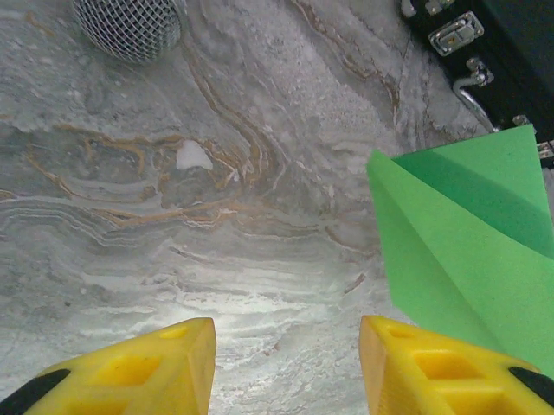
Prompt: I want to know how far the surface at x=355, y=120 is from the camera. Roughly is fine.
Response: It's about 27 cm away.

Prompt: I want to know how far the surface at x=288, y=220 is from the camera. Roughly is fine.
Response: It's about 23 cm away.

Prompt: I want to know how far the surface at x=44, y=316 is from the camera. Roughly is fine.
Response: It's about 15 cm away.

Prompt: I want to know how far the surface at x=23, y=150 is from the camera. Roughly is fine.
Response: It's about 15 cm away.

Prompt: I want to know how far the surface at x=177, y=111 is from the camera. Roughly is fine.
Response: It's about 20 cm away.

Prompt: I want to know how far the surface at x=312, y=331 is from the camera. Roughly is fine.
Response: It's about 23 cm away.

